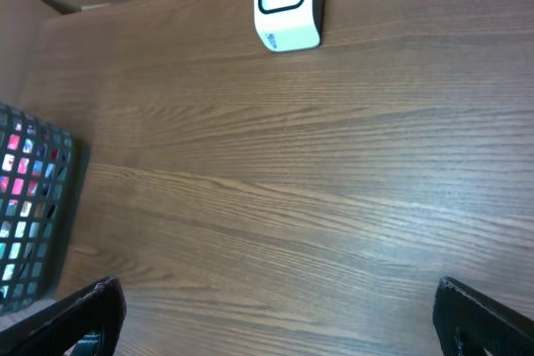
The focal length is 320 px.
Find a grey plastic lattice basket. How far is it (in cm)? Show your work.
Position in the image: (26, 157)
Edge pixels: (25, 113), (25, 306)
Apparent size = 306 − 113 = 193 px
True size ≈ 34.2 cm
Depth = focal length × true size / apparent size = 320 × 34.2 / 193 = 56.7 cm
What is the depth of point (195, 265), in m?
0.499
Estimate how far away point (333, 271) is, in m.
0.405
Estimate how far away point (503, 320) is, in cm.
6.6
